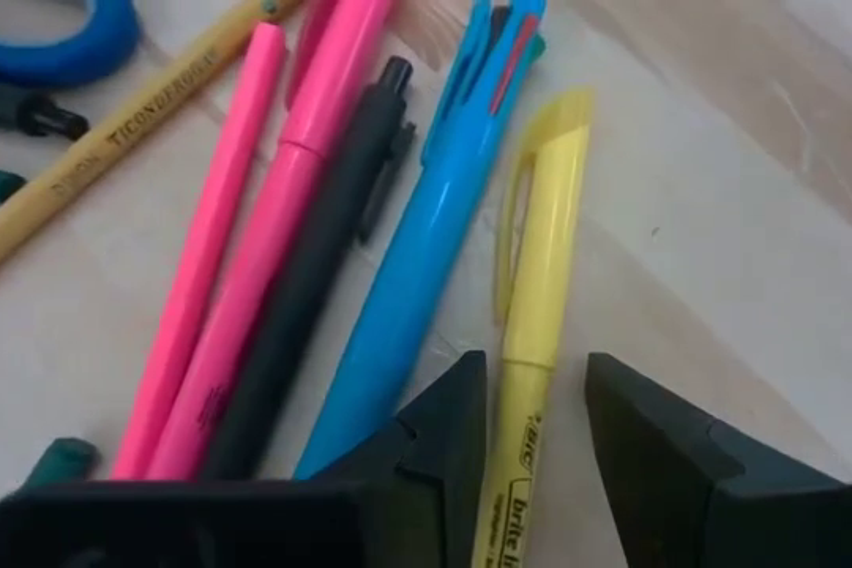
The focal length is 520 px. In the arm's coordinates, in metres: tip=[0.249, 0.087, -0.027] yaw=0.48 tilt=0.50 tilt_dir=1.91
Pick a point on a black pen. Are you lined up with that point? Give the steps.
Black pen: at (322, 237)
Going straight down, the gripper lands at: (539, 375)
Offset right in the picture ≈ -0.044 m
Offset up in the picture ≈ 0.028 m
Picture right, in the arm's axes = (cos(yaw), sin(yaw)) = (cos(0.48), sin(0.48)) = (0.887, 0.462)
Picture up, in the arm's axes = (-sin(yaw), cos(yaw)) = (-0.462, 0.887)
Move = offset right · picture right + offset up · picture up = -0.044 · (0.887, 0.462) + 0.028 · (-0.462, 0.887) = (-0.052, 0.005) m
Goal = tip + move = (0.249, 0.087) + (-0.052, 0.005) = (0.197, 0.092) m
Length of the move = √((-0.052)² + 0.005²) = 0.052 m
Lined up (within 0.02 m)? 0.052 ≥ 0.02, so no
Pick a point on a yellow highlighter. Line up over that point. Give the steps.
Yellow highlighter: at (535, 270)
Going straight down, the gripper lands at: (539, 375)
Offset right in the picture ≈ -0.001 m
Offset up in the picture ≈ 0.021 m
Picture right, in the arm's axes = (cos(yaw), sin(yaw)) = (cos(0.48), sin(0.48)) = (0.887, 0.462)
Picture up, in the arm's axes = (-sin(yaw), cos(yaw)) = (-0.462, 0.887)
Move = offset right · picture right + offset up · picture up = -0.001 · (0.887, 0.462) + 0.021 · (-0.462, 0.887) = (-0.011, 0.018) m
Goal = tip + move = (0.249, 0.087) + (-0.011, 0.018) = (0.238, 0.105) m
Length of the move = √((-0.011)² + 0.018²) = 0.021 m
Lined up to begin with (within 0.02 m)? 0.021 ≥ 0.02, so no
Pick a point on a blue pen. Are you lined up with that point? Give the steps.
Blue pen: at (433, 221)
Going straight down, the gripper lands at: (539, 375)
Offset right in the picture ≈ -0.023 m
Offset up in the picture ≈ 0.030 m
Picture right, in the arm's axes = (cos(yaw), sin(yaw)) = (cos(0.48), sin(0.48)) = (0.887, 0.462)
Picture up, in the arm's axes = (-sin(yaw), cos(yaw)) = (-0.462, 0.887)
Move = offset right · picture right + offset up · picture up = -0.023 · (0.887, 0.462) + 0.030 · (-0.462, 0.887) = (-0.034, 0.016) m
Goal = tip + move = (0.249, 0.087) + (-0.034, 0.016) = (0.215, 0.103) m
Length of the move = √((-0.034)² + 0.016²) = 0.038 m
Lined up (within 0.02 m)? 0.038 ≥ 0.02, so no
